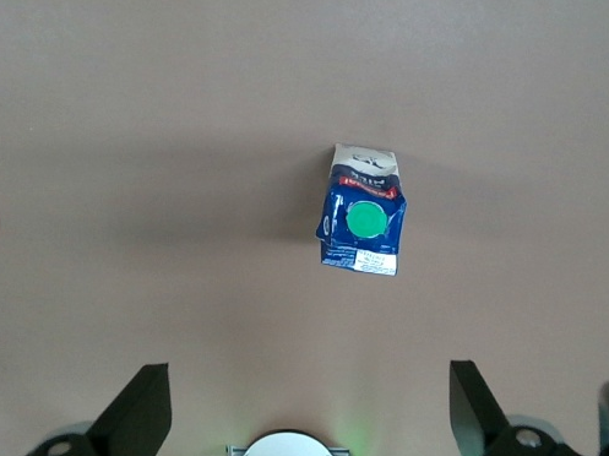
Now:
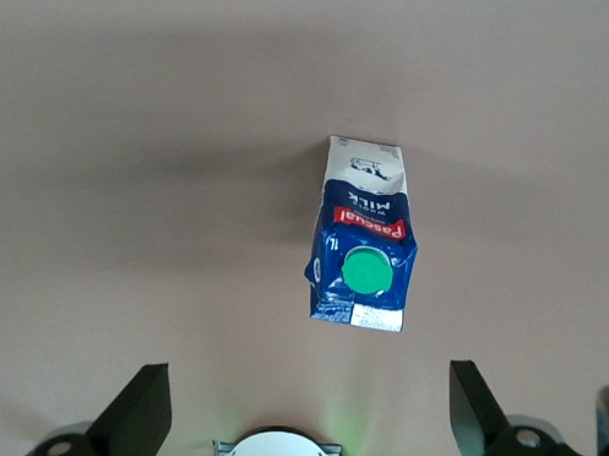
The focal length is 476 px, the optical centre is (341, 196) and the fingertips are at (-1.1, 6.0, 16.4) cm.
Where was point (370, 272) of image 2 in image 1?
[369, 219]
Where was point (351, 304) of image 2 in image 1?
[354, 250]
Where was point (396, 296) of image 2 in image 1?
[390, 242]
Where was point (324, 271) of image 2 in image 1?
[332, 224]
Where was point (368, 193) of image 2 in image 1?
[366, 174]
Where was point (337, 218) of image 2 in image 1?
[342, 182]
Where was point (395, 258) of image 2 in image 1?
[388, 209]
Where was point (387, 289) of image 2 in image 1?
[383, 233]
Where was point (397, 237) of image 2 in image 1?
[390, 197]
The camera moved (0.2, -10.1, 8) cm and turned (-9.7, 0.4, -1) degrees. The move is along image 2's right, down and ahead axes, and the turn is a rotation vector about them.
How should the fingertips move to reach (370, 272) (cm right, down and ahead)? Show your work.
In image 1: (369, 219)
Lens distortion: small
Corrected for the turn = (369, 219) rotated by (9.7, -0.4, 1) degrees = (366, 139)
Disparity in y = 139 - 272 = -133 px
Pixels from centre = 139 - 196 = -57 px
Depth = (focal length * move down - pixels from centre * move ahead) / disparity = (476 * (-10.1) - (-57) * 8) / (-133) = (-4807.6 - (-456)) / (-133) = -4351.6 / (-133) = 32.7 cm
Right of the camera = (x - centre x) * depth / focal length = (370 - 341) * 32.7 / 476 = 2.0 cm
Down from the camera = (y - centre y) * depth / focal length = (272 - 196) * 32.7 / 476 = 5.2 cm
From the fingertips = (right, down, depth) - fingertips = (2.0, 5.2, 32.7) - (-1.1, 6.0, 16.4) = (3.1, -0.8, 16.3) cm
Between the fingers? no
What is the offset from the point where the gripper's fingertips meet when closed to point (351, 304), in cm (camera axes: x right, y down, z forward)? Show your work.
In image 1: (354, 250)
Lens distortion: small
Corrected for the turn = (354, 250) rotated by (9.7, -0.4, 1) degrees = (350, 169)
Disparity in y = 169 - 304 = -135 px
Pixels from centre = 169 - 196 = -27 px
Depth = (focal length * move down - pixels from centre * move ahead) / disparity = (476 * (-10.1) - (-27) * 8) / (-135) = (-4807.6 - (-216)) / (-135) = -4591.6 / (-135) = 34.0 cm
Right of the camera = (x - centre x) * depth / focal length = (351 - 341) * 34.0 / 476 = 0.7 cm
Down from the camera = (y - centre y) * depth / focal length = (304 - 196) * 34.0 / 476 = 7.7 cm
From the fingertips = (right, down, depth) - fingertips = (0.7, 7.7, 34.0) - (-1.1, 6.0, 16.4) = (1.8, 1.7, 17.6) cm
Between the fingers? no
